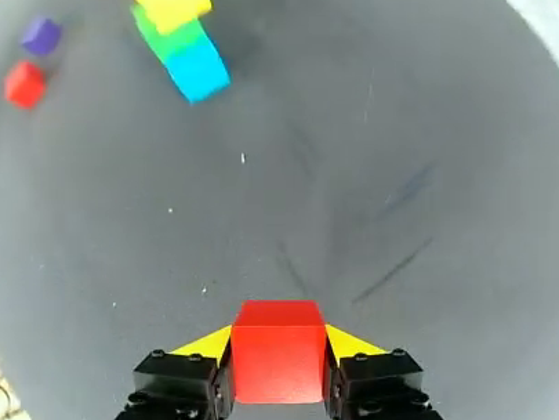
Checking the spot at pixel (160, 335) against the red cube at pixel (278, 355), the one with less depth is the red cube at pixel (278, 355).
From where the picture was taken, the spot at pixel (458, 115) is about 16.8 centimeters away.
From the look of it, the spot at pixel (312, 60) is 17.6 centimeters from the camera.
The spot at pixel (319, 341) lies at roughly 8.5 centimeters from the camera.
Given the spot at pixel (280, 311) and the spot at pixel (373, 36), the farther one from the lens is the spot at pixel (373, 36).
From the lens, the spot at pixel (39, 223) is about 18.0 centimeters away.
